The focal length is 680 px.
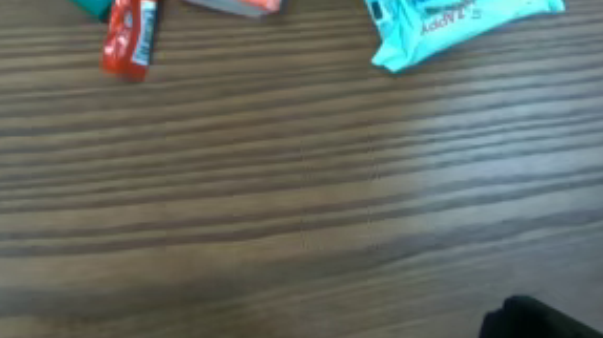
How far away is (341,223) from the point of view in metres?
0.381

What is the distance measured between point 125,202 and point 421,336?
0.576ft

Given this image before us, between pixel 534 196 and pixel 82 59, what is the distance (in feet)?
0.878

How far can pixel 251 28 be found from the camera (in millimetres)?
367

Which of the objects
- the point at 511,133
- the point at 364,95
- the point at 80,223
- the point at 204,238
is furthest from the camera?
the point at 511,133

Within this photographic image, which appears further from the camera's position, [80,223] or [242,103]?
[242,103]

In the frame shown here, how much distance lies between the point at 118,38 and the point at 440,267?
21.5cm

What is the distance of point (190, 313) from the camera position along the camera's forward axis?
34.9cm

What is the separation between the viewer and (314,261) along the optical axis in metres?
0.375

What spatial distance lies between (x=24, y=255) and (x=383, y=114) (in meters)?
0.206

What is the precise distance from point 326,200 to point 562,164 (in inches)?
5.85

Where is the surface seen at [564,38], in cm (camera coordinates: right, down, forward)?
(15.5, -8.0, 43.9)

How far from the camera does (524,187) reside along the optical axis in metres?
0.424

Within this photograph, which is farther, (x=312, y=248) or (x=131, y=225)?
(x=312, y=248)

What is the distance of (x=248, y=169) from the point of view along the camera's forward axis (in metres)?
0.363

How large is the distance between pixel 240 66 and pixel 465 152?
0.456 ft

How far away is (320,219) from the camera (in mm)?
377

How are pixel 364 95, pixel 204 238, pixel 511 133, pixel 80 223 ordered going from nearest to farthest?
1. pixel 80 223
2. pixel 204 238
3. pixel 364 95
4. pixel 511 133

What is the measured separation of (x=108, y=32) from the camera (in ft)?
1.048

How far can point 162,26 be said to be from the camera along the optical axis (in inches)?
13.71

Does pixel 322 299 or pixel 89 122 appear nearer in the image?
pixel 89 122

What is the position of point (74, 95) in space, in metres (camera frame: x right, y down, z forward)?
(-0.114, -0.036, 0.330)

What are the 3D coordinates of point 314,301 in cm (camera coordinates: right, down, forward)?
(0.5, 6.8, 37.4)
